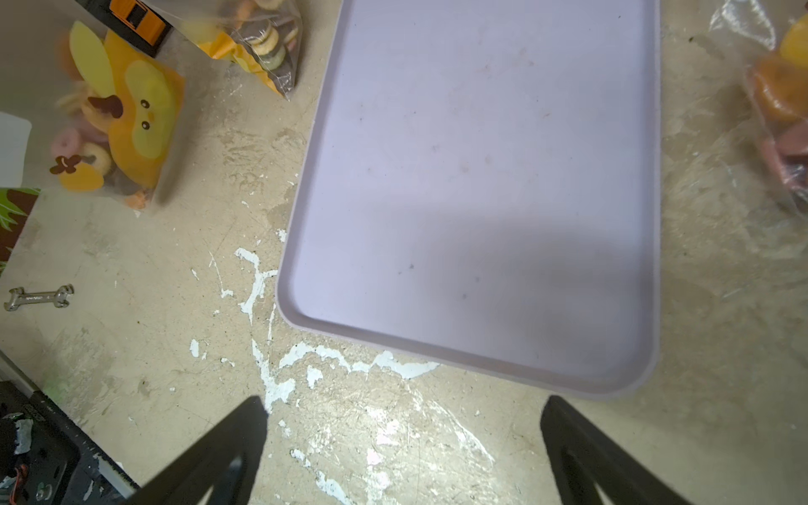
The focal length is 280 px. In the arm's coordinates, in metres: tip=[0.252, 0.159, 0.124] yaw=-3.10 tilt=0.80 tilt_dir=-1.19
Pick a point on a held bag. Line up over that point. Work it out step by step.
Held bag: pixel (122, 122)
Spot straight below the gripper: (456, 375)
Error right in the image ≈ -0.315 m
Error up in the image ≈ 0.218 m
Image right, in the arm's axes = (cos(yaw), sin(yaw)) = (cos(-3.10), sin(-3.10)) = (-0.999, -0.042)
Image up, in the arm's axes = (-sin(yaw), cos(yaw)) = (0.042, -0.999)
Move = error right × image right + error up × image up = -0.315 × (-0.999, -0.042) + 0.218 × (0.042, -0.999) = (0.324, -0.205) m
Goal = tip + move = (0.252, 0.159) + (0.324, -0.205) = (0.576, -0.046) m
Length of the move = √(0.324² + (-0.205)²) = 0.383 m
Lined up before the move (within 0.02 m)? 0.383 ≥ 0.02, so no
